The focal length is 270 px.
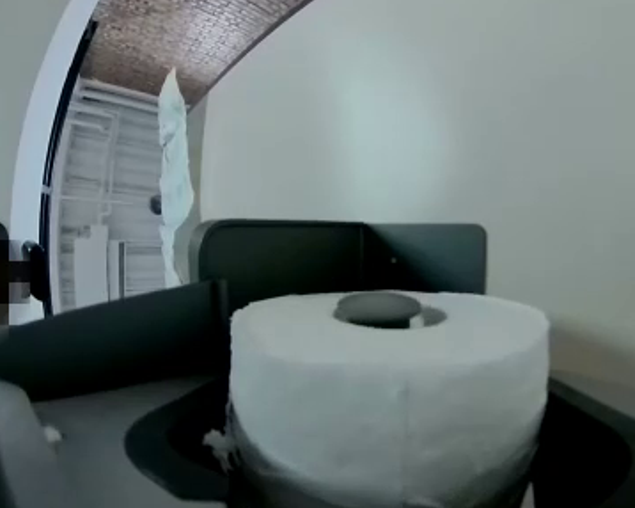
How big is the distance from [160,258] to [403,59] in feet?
15.660

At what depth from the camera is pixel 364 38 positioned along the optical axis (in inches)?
6.30

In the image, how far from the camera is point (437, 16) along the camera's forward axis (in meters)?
0.115

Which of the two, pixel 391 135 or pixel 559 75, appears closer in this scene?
pixel 559 75

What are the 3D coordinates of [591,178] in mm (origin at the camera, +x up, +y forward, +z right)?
(31, 72, 113)

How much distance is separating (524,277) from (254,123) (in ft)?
0.986

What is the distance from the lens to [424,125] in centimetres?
13.3

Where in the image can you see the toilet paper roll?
(391, 382)

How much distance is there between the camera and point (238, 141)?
32.5 centimetres

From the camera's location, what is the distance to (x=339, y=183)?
0.190 m

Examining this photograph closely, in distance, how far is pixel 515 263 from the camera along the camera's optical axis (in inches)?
4.07

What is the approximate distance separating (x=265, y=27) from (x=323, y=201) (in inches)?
107.99

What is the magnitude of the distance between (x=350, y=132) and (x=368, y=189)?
0.046 meters

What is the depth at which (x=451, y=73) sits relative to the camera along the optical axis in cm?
11.6

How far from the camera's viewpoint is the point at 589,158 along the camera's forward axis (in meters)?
0.071

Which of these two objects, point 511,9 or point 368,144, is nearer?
point 511,9

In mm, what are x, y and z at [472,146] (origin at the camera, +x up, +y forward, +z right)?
(55, 113, 76)

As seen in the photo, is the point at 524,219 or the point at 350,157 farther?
the point at 350,157
